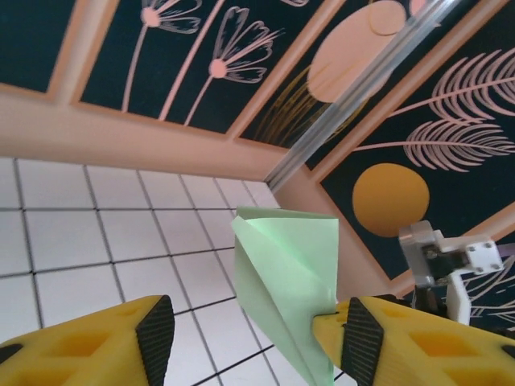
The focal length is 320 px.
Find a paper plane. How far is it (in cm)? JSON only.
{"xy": [286, 273], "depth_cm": 26.1}
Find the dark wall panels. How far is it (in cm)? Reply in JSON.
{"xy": [241, 71], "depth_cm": 59.5}
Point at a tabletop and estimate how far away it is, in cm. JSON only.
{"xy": [63, 234], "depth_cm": 45.4}
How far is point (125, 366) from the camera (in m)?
0.065
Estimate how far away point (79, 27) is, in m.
0.408
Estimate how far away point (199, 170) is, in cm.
75.3
